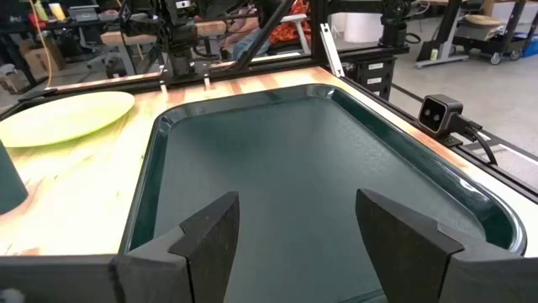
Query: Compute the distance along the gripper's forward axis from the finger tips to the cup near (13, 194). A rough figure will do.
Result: 20 centimetres
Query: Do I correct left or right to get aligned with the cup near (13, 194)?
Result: Left
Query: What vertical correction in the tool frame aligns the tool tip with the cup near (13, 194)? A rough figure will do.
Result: Down 10 centimetres
